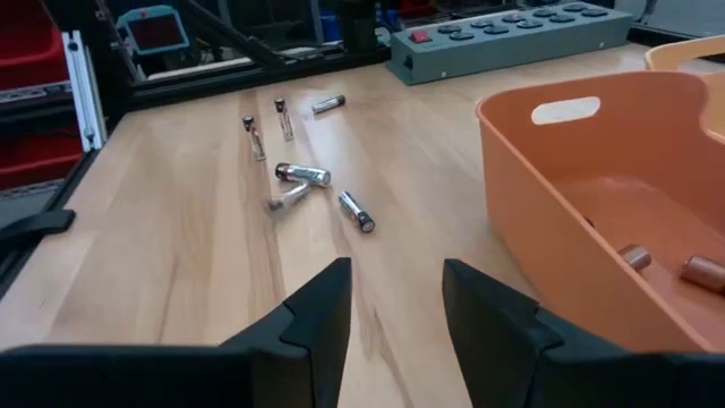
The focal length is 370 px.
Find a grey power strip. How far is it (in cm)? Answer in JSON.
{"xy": [511, 33], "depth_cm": 47.9}
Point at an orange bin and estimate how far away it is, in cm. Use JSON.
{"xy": [599, 170], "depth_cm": 26.0}
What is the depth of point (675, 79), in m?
0.222
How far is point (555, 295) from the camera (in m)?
0.169
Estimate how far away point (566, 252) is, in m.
0.145
